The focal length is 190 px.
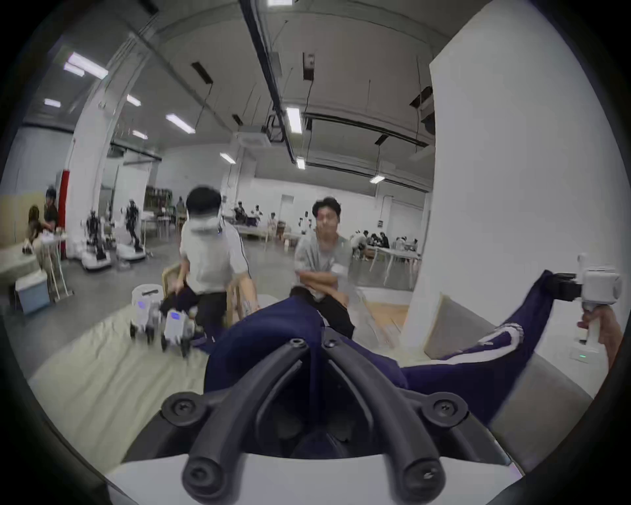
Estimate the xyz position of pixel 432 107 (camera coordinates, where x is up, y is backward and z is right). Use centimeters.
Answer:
(248.4, -212.8, 198.4)

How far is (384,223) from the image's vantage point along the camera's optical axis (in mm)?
7517

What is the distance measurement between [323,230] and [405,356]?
977 mm

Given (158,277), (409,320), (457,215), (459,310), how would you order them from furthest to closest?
(158,277)
(409,320)
(457,215)
(459,310)

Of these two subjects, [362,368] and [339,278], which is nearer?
[362,368]

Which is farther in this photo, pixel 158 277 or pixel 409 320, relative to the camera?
pixel 158 277

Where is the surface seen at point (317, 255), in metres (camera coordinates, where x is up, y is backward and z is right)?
(-0.020, -1.363, 0.009)

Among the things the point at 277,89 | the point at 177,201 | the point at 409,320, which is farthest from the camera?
the point at 177,201

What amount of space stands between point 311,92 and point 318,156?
355.1cm

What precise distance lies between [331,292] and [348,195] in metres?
6.797

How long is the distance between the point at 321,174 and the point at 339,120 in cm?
371.9

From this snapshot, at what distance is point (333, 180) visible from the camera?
7.531 metres

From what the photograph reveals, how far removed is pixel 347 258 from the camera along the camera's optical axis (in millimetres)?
1395

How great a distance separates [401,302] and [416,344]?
2004mm

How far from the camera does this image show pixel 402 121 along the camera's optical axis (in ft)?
13.078

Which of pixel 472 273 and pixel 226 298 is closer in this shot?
pixel 472 273

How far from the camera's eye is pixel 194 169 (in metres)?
6.762

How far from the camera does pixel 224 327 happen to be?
1.052 m

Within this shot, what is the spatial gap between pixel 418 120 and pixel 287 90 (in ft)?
12.505

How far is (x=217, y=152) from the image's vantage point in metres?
6.793

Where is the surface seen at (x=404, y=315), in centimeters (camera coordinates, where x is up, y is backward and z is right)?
(-94.2, -251.6, 132.4)

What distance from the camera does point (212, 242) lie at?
3.404ft

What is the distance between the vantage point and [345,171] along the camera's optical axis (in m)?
7.434
